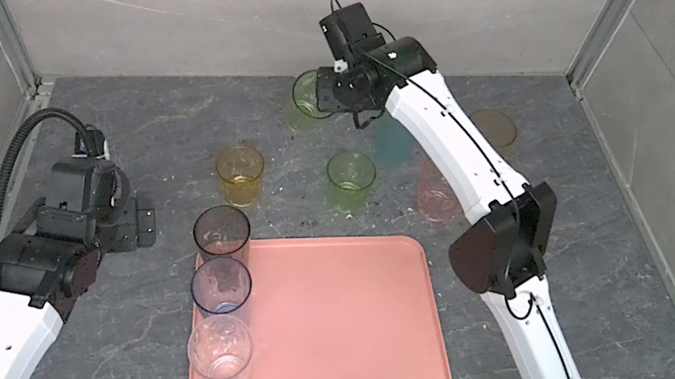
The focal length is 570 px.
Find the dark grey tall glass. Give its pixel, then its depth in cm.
(218, 226), 85.1 cm
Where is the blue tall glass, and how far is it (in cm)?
(219, 287), 86.0 cm
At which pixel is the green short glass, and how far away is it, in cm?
(350, 180), 104.7 cm
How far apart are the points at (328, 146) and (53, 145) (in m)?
0.537
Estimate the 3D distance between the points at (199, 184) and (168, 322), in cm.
26.5
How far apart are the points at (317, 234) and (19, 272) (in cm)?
58.1
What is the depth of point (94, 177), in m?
0.575
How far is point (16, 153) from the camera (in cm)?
52.9
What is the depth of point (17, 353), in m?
0.460
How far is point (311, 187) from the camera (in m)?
1.060
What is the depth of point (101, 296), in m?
0.923
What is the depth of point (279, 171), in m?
1.084
